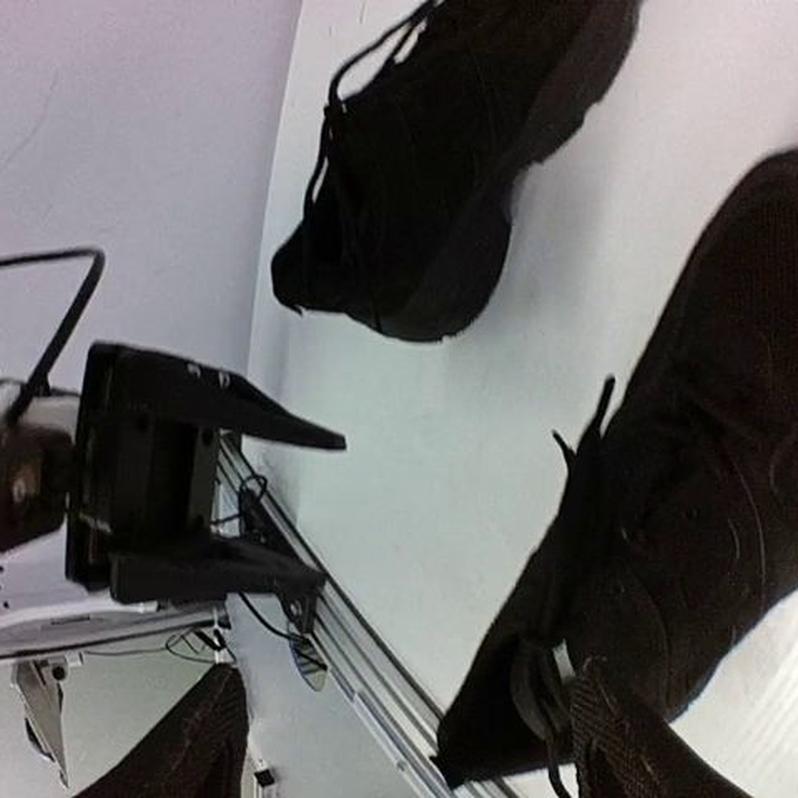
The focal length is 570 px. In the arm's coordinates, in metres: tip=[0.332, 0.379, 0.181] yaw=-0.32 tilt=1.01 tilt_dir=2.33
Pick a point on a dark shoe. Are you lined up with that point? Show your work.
Dark shoe: pixel (398, 248)
Going straight down, the gripper lands at: (691, 561)
Error right in the image ≈ -0.162 m
Error up in the image ≈ 0.118 m
Image right, in the arm's axes = (cos(yaw), sin(yaw)) = (cos(-0.32), sin(-0.32)) = (0.949, -0.315)
Image up, in the arm's axes = (-sin(yaw), cos(yaw)) = (0.315, 0.949)
Move = error right · image right + error up · image up = -0.162 · (0.949, -0.315) + 0.118 · (0.315, 0.949) = (-0.117, 0.163) m
New position = tip + move = (0.332, 0.379) + (-0.117, 0.163) = (0.215, 0.542) m
Distance to move = √((-0.117)² + 0.163²) = 0.201 m
Lined up (within 0.02 m)? 0.201 ≥ 0.02, so no
